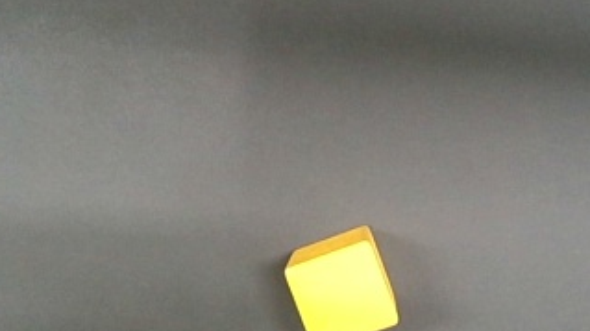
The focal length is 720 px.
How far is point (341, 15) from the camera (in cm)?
43.5
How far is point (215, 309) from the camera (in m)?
0.445
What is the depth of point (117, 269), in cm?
44.6
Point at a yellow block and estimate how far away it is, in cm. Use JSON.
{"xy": [337, 276], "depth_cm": 39.1}
